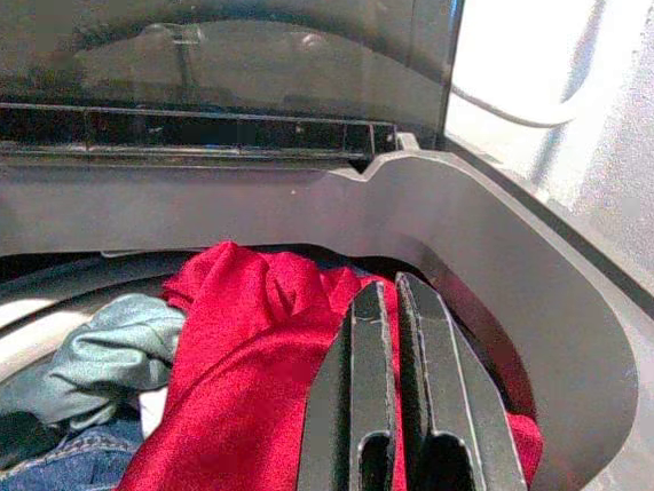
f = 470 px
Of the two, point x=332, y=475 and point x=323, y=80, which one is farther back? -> Point x=323, y=80
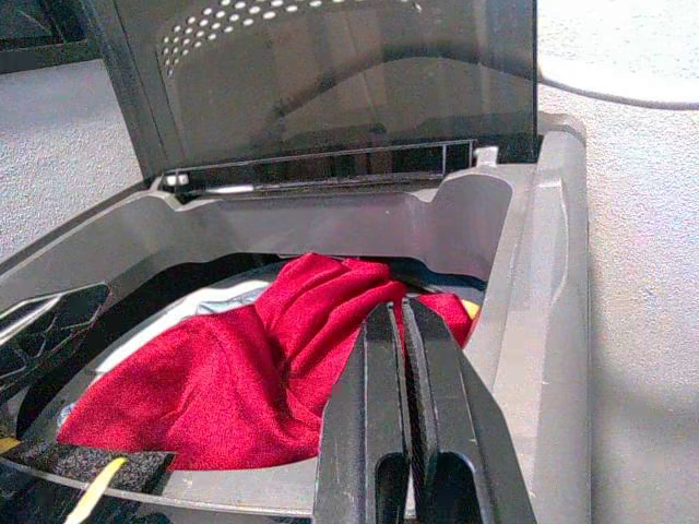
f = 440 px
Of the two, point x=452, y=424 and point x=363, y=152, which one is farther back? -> Point x=363, y=152
